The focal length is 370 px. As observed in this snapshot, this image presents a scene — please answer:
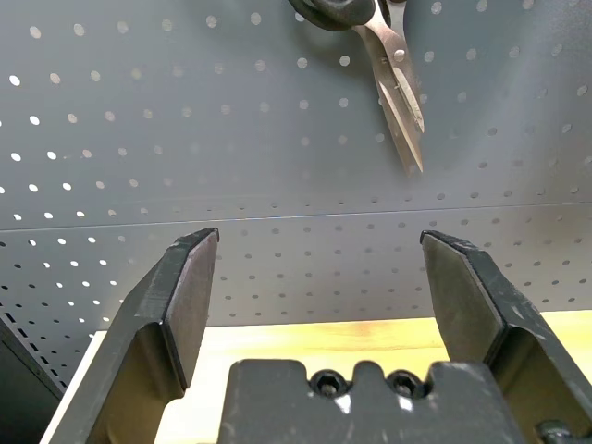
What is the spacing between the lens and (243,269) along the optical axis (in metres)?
0.297

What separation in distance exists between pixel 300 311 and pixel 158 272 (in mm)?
245

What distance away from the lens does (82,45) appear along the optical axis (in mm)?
199

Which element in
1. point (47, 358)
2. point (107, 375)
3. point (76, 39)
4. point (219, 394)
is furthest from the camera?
point (47, 358)

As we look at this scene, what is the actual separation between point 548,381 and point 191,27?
8.31 inches

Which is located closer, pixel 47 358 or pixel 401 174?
pixel 401 174

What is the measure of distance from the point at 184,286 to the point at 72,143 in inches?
7.57

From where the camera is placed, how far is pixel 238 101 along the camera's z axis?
8.57 inches

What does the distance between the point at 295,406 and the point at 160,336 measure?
4.1 centimetres

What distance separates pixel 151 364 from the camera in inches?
3.24

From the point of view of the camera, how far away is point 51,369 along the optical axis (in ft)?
1.238

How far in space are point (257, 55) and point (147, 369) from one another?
0.575 ft

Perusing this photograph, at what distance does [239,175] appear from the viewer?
0.809 ft

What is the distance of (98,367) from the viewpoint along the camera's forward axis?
2.72 inches

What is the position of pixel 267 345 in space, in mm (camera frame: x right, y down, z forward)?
(-23, 109, 323)

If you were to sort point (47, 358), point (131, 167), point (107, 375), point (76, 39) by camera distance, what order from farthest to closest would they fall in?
point (47, 358), point (131, 167), point (76, 39), point (107, 375)

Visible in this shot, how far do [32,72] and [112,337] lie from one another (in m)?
0.204

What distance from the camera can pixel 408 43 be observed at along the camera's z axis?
0.200m

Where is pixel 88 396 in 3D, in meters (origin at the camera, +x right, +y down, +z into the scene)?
(-0.036, 0.031, 0.064)

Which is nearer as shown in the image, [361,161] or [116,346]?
[116,346]

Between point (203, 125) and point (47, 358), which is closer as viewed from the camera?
point (203, 125)

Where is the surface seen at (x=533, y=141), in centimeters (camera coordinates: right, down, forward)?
(15.5, -5.2, 23.5)

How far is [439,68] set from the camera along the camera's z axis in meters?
0.208
